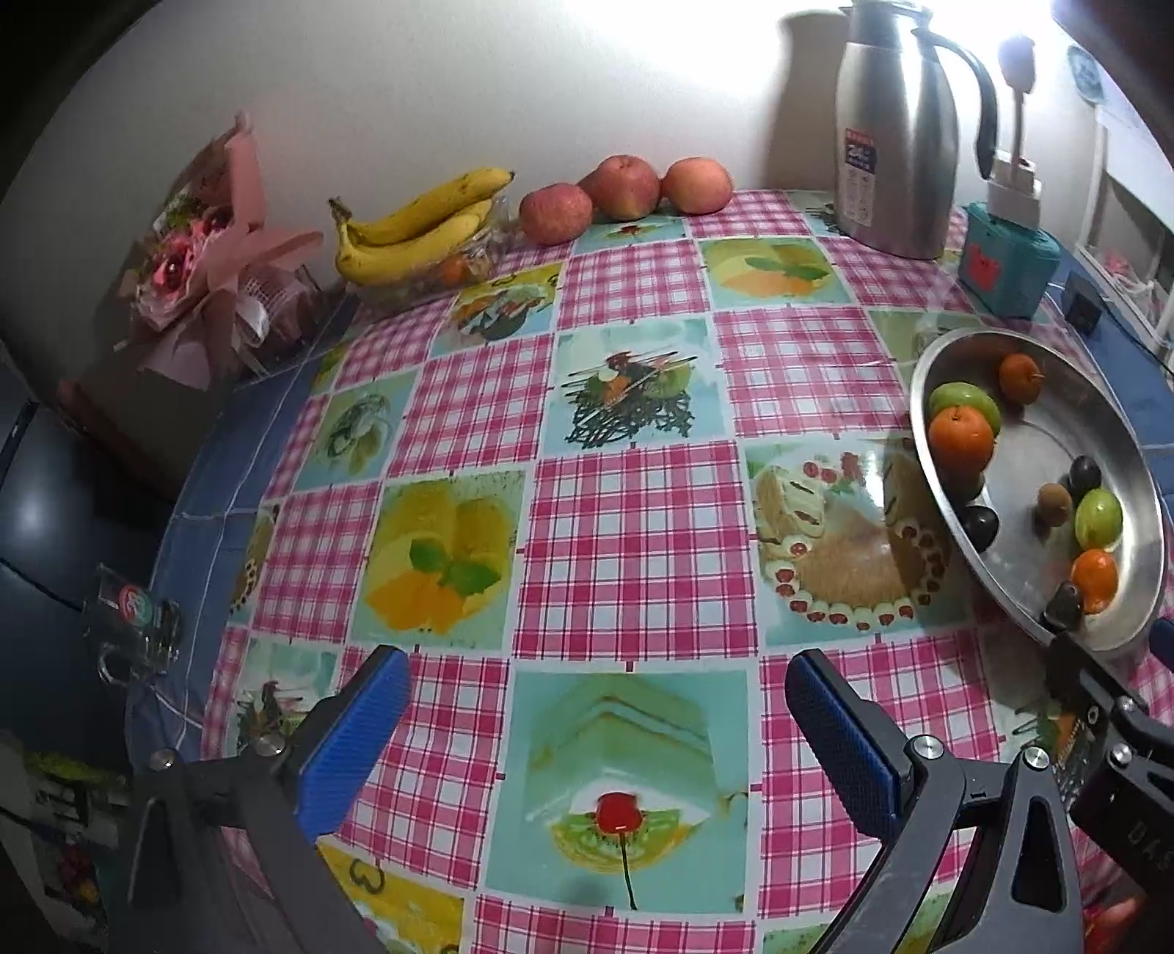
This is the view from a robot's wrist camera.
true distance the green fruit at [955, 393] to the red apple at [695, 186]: 13.2 inches
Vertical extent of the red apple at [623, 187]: 2.5 inches
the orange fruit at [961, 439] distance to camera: 6.6 inches
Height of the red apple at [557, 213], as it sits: 2.2 inches
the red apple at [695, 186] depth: 14.3 inches
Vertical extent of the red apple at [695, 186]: 2.2 inches
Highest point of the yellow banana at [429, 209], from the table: 4.0 inches
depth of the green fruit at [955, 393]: 7.5 inches
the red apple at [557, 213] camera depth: 15.2 inches
